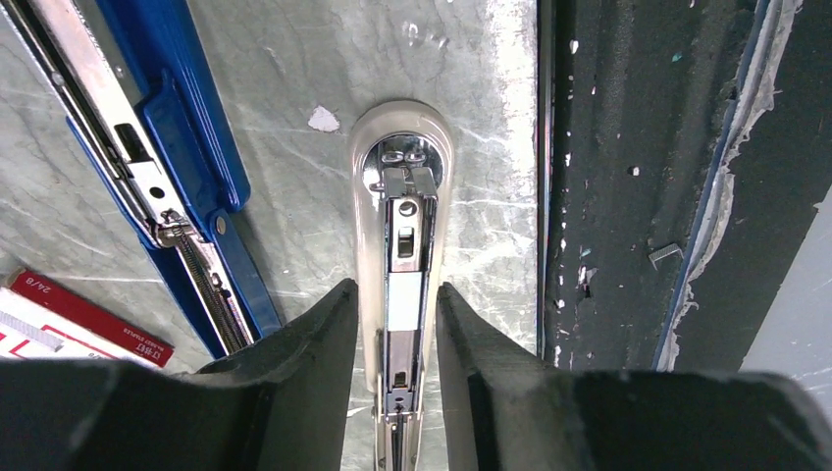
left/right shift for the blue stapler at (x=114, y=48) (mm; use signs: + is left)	+65
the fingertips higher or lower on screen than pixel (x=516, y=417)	higher
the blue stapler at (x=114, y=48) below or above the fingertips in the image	above
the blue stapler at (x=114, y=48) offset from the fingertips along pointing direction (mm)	16
